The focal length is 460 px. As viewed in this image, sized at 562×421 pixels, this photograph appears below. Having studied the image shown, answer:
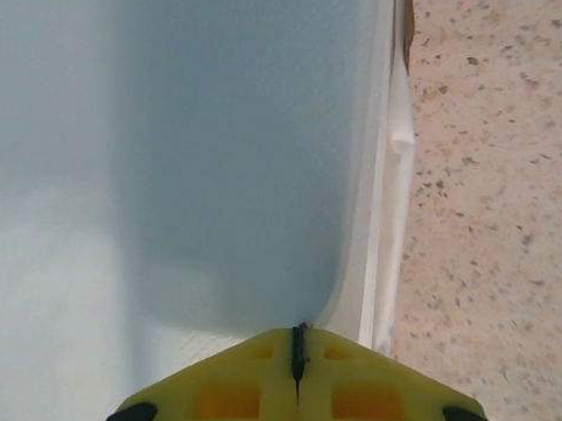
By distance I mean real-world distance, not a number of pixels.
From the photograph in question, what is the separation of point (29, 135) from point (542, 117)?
0.157 m

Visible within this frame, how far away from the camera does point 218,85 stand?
0.125 metres

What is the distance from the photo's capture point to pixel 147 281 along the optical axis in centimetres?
12.8

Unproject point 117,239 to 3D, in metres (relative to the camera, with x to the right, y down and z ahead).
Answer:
(-0.044, 0.008, 0.124)

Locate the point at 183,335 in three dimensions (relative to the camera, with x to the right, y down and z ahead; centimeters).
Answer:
(-2.8, 3.6, 13.2)

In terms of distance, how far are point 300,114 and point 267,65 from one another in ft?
0.054

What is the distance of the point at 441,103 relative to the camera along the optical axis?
0.495ft

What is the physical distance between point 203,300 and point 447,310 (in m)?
0.091

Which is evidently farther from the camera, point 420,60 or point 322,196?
point 420,60

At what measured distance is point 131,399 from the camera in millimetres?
66

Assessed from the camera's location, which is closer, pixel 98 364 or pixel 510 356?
pixel 98 364

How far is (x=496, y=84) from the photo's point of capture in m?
0.148

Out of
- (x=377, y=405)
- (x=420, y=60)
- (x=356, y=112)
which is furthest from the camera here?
(x=420, y=60)

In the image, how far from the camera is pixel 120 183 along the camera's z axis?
123mm

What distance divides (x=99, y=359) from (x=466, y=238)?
0.408ft

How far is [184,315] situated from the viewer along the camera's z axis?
13.1cm

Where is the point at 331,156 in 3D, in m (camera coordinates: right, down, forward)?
(0.014, -0.015, 0.128)

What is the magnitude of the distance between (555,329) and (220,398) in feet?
0.470

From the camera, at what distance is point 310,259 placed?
0.129 m

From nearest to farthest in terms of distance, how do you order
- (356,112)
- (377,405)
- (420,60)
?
(377,405) → (356,112) → (420,60)

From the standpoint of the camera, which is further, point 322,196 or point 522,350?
point 522,350

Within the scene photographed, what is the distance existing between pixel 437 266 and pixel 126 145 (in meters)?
0.113

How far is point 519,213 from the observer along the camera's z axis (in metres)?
0.156
